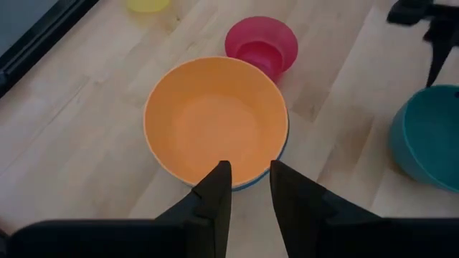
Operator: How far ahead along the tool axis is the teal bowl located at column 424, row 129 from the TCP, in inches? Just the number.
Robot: 9.7
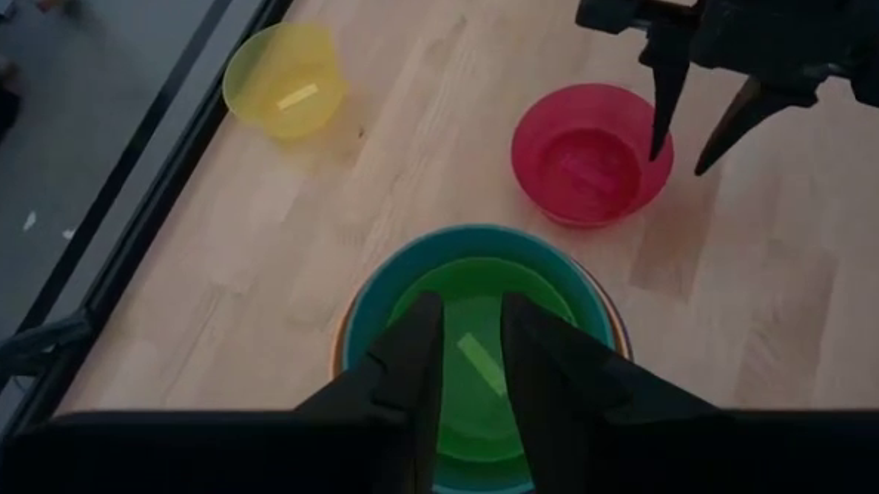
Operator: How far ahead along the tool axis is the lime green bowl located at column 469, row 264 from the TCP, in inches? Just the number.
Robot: 7.5
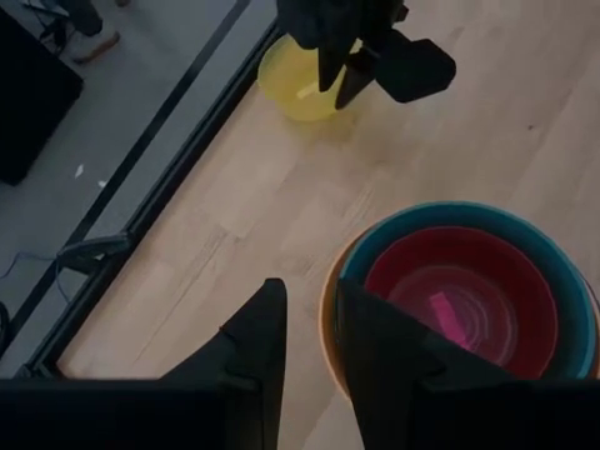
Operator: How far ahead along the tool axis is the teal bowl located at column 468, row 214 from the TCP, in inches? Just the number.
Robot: 7.0
